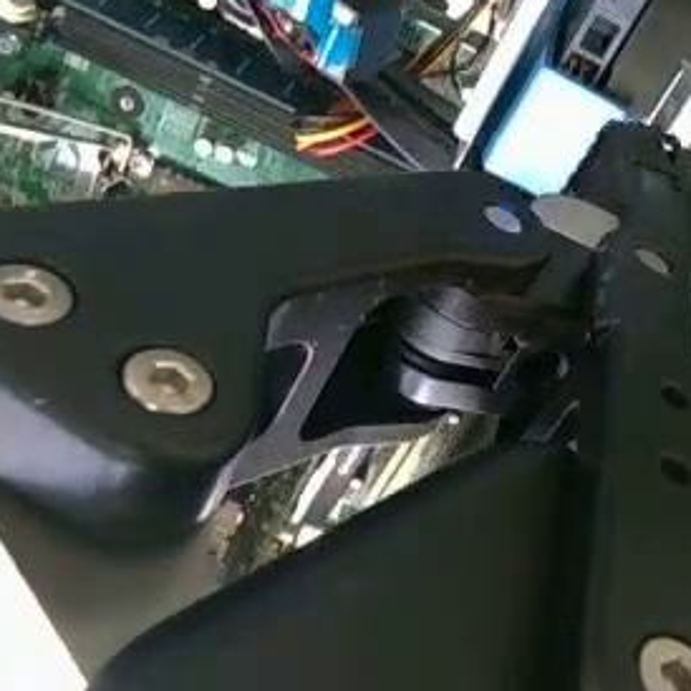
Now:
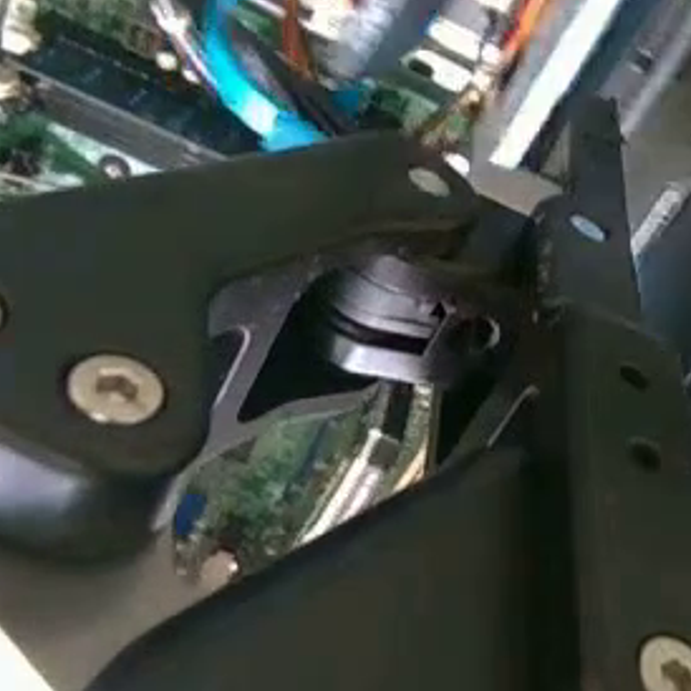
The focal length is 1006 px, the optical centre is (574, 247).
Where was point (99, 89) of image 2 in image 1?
[112, 11]
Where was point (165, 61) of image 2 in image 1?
out of view
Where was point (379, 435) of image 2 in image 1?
hidden
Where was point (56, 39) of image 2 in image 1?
out of view
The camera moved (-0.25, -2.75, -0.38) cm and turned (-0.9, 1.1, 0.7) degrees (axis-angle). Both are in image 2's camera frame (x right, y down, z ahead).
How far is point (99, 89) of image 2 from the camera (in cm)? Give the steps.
Same point in image 1: (112, 11)
Lens distortion: small
Without the rotation = (112, 11) rotated by (0.9, -1.1, -0.7) degrees = (84, -2)
Disparity in y = -2 - 89 = -91 px
Pixels from centre = -2 - 247 = -249 px
Depth = (focal length * move down - pixels from centre * move ahead) / disparity = (1006 * (-2.75) - (-249) * (-0.38)) / (-91) = (-2766.5 - 94.62) / (-91) = -2861.12 / (-91) = 31.4 cm
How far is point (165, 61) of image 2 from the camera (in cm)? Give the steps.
Same point in image 1: out of view, so can't triangulate
Estimated depth ~ 32.7 cm
